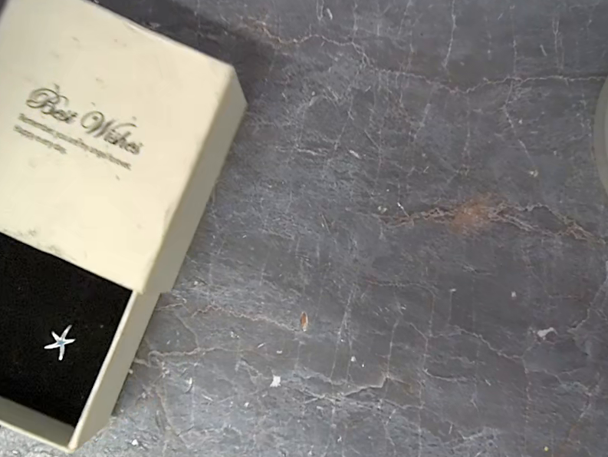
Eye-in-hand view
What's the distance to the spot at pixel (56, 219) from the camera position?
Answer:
Maybe 180mm.
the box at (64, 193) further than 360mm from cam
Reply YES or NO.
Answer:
NO
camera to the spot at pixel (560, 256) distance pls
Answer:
Estimated at 211mm.
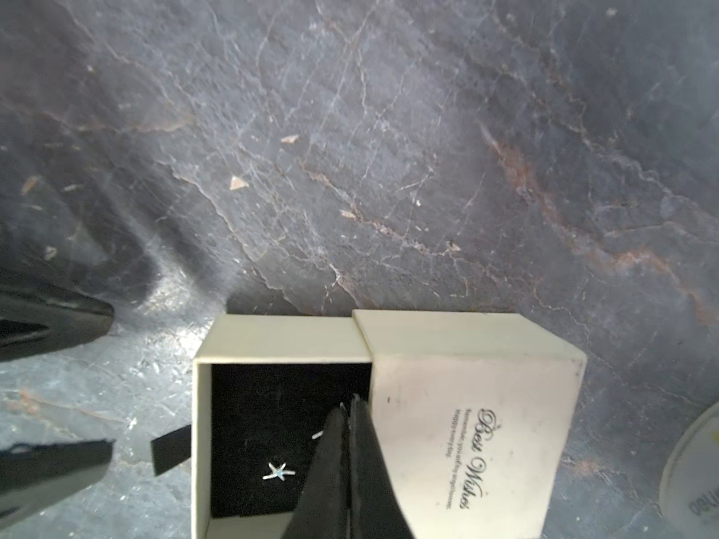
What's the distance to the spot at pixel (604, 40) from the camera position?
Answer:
Maybe 124mm.
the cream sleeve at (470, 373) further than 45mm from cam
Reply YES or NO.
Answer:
YES
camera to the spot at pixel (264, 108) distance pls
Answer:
Estimated at 104mm.
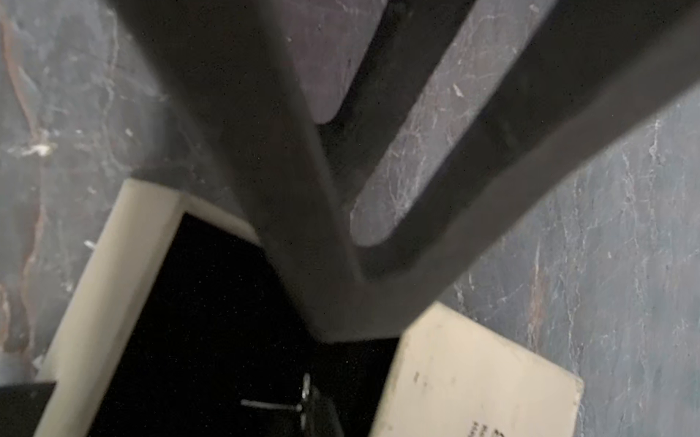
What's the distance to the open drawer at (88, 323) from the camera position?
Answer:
Maybe 84mm.
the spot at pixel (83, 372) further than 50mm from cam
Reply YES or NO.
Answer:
YES
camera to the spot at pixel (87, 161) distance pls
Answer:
Estimated at 90mm.
